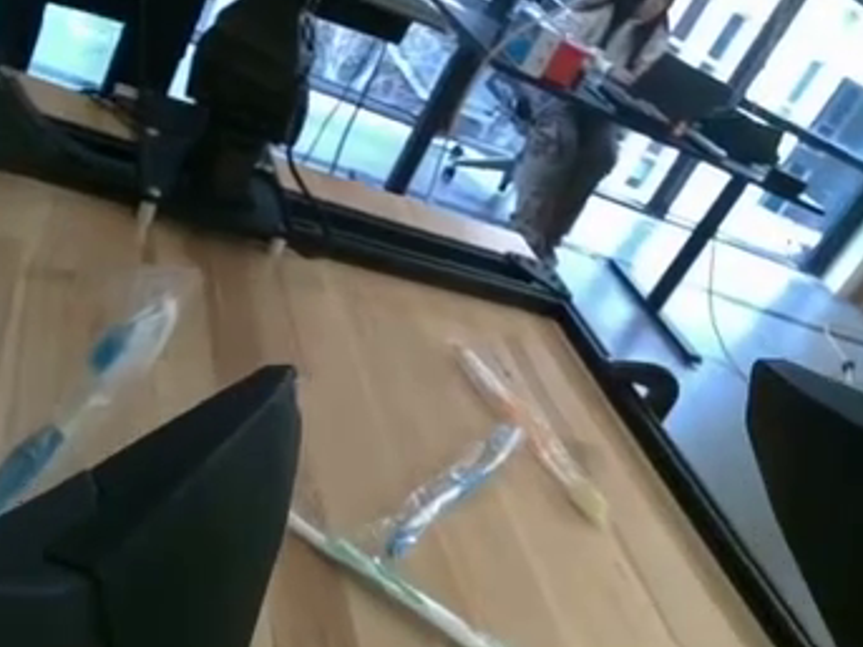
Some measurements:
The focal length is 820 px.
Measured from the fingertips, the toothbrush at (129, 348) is 442mm away.
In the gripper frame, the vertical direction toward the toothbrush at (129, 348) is down.
